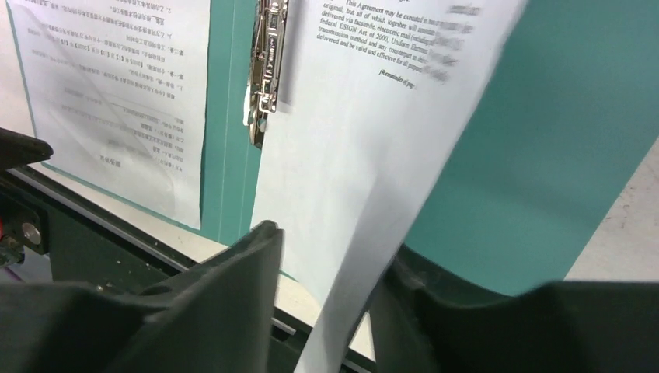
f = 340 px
- depth to the spot at pixel x=531, y=97 (cm): 18
- camera depth of the spot at pixel x=504, y=197 (cm): 21
- farther object (the spot at pixel x=109, y=137 | the spot at pixel x=388, y=234): spot at pixel x=109, y=137
- depth to the spot at pixel x=479, y=156 (cm): 20
- camera range to the spot at pixel x=486, y=256 (cm): 23
- camera depth of the spot at pixel x=325, y=25 (cm): 21
